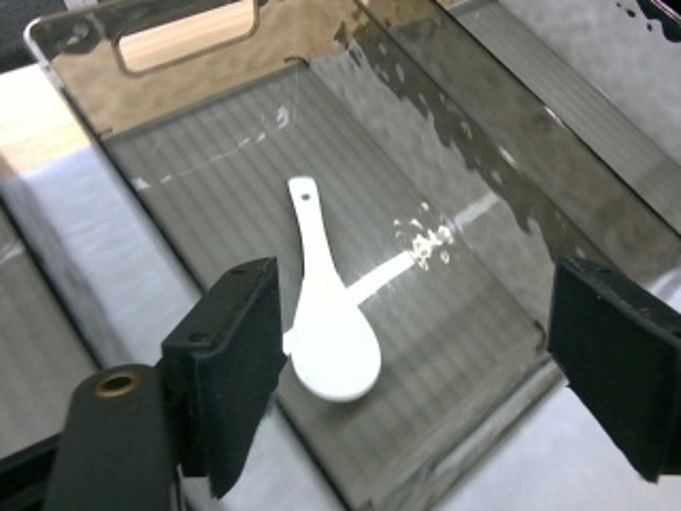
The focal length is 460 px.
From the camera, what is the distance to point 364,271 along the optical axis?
0.27 metres

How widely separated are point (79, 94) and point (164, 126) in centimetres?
4.8

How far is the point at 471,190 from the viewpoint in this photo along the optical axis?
0.835ft

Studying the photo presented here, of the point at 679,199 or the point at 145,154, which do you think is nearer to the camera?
the point at 145,154

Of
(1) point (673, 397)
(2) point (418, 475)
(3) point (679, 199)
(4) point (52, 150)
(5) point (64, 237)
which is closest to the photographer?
(1) point (673, 397)

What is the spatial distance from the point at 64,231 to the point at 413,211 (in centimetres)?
19.4

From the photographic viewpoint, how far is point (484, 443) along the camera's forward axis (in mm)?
231

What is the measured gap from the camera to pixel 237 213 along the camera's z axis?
0.892 feet

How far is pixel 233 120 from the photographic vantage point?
0.30 m

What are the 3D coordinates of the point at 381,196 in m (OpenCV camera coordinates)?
(0.027, -0.037, 0.289)

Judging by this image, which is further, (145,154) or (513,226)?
(145,154)

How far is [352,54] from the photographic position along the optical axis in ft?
0.93

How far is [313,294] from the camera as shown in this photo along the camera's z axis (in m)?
0.24

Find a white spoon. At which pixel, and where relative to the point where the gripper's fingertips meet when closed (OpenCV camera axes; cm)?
[324,309], offset (-2.7, 2.0, 12.3)

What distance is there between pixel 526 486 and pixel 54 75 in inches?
11.54

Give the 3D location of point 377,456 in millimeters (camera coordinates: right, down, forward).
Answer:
(18, 97, 222)

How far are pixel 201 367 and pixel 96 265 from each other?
21.0 centimetres

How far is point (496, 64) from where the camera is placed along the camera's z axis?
248 millimetres
